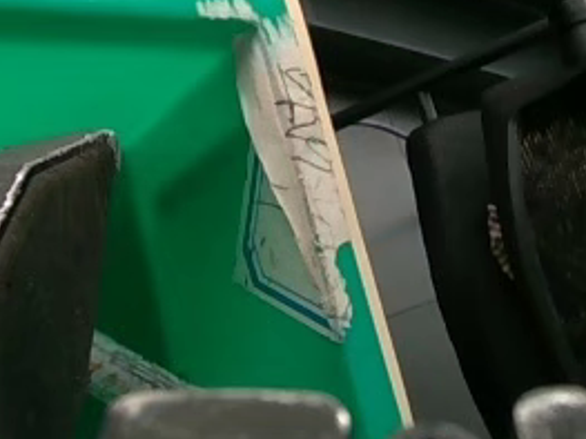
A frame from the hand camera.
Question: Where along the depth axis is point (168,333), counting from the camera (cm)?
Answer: 26.5 centimeters

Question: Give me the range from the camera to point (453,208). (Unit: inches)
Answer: 35.4 inches

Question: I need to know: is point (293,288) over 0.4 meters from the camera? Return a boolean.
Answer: False

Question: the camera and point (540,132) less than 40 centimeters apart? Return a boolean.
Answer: False

